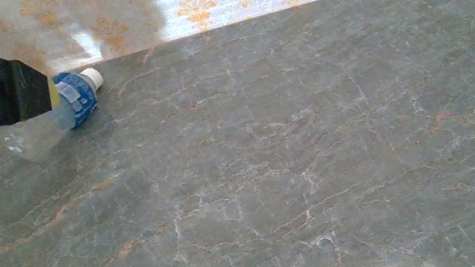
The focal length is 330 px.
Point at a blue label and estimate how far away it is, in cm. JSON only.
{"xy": [72, 86], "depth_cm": 45.0}
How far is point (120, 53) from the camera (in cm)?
54.1
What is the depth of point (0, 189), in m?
0.441
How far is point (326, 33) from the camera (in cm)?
45.1
